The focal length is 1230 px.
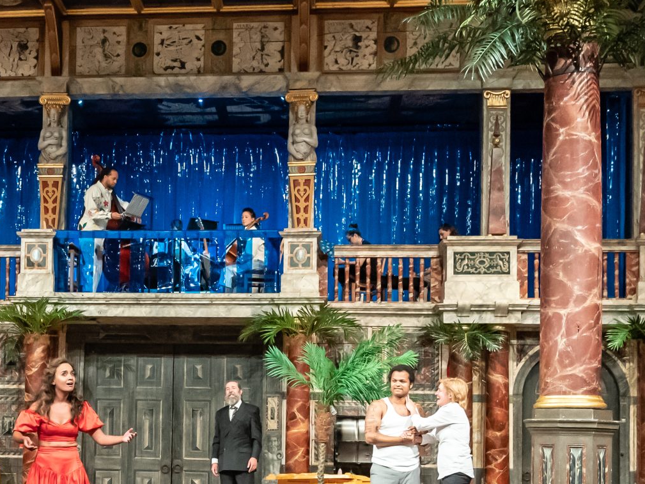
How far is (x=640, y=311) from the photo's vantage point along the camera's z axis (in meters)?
16.0

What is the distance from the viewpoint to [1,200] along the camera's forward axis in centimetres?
1917

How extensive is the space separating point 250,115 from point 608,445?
31.7 ft

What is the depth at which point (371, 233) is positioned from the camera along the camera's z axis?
19.2 meters

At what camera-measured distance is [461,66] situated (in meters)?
16.6

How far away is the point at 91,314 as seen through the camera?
15.8 metres

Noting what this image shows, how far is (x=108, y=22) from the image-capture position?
17034 millimetres

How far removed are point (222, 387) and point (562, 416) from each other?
7.20 m

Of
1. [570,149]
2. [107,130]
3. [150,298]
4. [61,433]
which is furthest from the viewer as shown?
[107,130]

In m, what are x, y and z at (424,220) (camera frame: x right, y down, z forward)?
(1.54, -0.32, 19.23)

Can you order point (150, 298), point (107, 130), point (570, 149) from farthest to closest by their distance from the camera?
point (107, 130)
point (150, 298)
point (570, 149)

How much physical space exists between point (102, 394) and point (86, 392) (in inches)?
8.8

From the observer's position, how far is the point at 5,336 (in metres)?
16.3

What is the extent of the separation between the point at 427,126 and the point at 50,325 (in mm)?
6822

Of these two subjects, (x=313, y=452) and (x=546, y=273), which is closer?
(x=546, y=273)

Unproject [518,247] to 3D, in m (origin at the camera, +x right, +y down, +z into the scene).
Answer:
(2.48, 0.08, 16.21)

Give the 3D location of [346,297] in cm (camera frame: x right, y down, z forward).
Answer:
(31, 74, 1644)

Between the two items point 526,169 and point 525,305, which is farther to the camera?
point 526,169

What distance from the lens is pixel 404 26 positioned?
1698 centimetres

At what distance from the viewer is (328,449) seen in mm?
16185

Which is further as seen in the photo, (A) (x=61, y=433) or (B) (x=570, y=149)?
(B) (x=570, y=149)

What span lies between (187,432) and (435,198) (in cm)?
560

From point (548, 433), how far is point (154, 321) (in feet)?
24.2
